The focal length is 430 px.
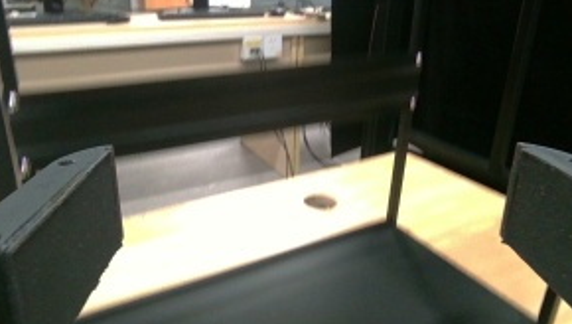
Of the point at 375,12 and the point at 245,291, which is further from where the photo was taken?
the point at 375,12

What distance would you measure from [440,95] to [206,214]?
50.56 inches

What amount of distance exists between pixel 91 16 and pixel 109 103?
1.479m

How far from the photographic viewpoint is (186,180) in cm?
184.9

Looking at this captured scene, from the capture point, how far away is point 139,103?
0.317 meters

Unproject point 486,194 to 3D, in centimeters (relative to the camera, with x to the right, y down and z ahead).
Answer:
(29.2, 4.7, 64.5)

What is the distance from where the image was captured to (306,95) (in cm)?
39.1

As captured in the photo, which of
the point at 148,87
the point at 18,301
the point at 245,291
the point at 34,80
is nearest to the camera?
the point at 18,301

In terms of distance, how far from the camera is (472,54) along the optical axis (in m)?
1.462

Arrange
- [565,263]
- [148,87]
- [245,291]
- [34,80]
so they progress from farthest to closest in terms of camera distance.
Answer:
[34,80] → [245,291] → [148,87] → [565,263]

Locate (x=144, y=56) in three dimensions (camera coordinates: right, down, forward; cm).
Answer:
(-50.4, -37.6, 148.3)

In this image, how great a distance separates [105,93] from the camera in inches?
11.91

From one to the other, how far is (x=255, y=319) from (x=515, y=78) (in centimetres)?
31.6

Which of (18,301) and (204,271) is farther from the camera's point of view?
(204,271)

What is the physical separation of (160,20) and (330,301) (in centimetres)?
150.0

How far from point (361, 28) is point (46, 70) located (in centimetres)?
111.7

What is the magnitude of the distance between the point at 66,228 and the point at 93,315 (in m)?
0.354

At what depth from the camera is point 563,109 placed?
47.48 inches

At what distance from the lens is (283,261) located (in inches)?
18.00

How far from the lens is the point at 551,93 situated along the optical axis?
1225mm

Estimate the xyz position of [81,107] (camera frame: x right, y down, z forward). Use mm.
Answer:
(-147, -39, 298)

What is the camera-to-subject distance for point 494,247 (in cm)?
51.8

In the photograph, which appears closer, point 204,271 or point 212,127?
point 212,127
